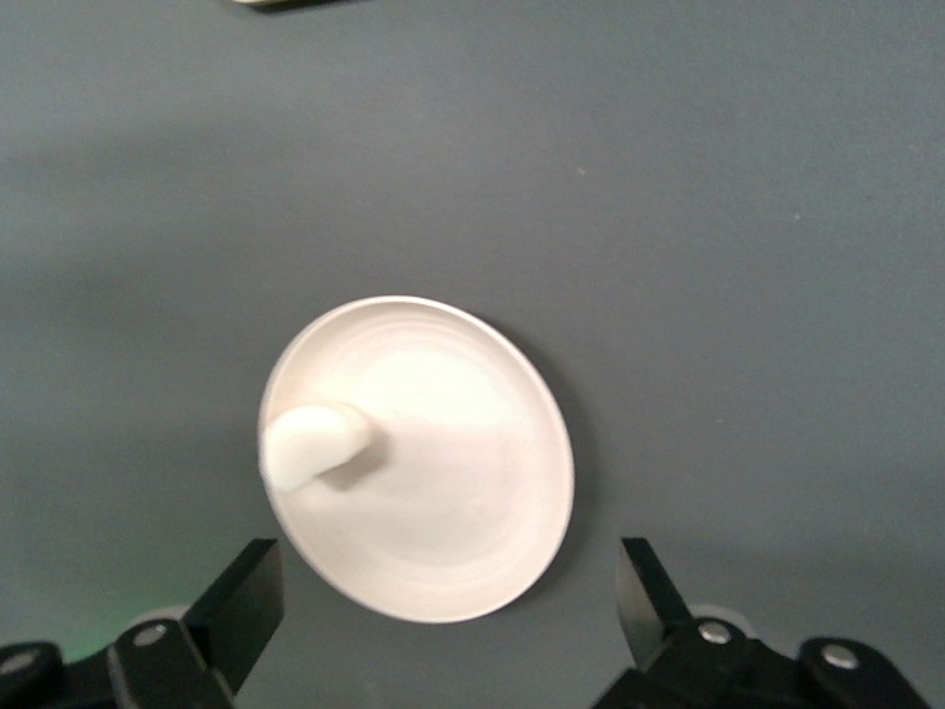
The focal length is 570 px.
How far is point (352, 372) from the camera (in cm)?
35.5
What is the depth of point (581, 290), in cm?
31.3
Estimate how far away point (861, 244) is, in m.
0.27
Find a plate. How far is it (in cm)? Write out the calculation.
Location: (434, 528)
Edges: (296, 338), (537, 580)
Size in pixels = sqrt((537 - 296)^2 + (580 - 338)^2) = 342 px
True size ≈ 19.7 cm
Distance from the camera = focal length * true size / size in pixels = 570 * 19.7 / 342 = 32.8 cm
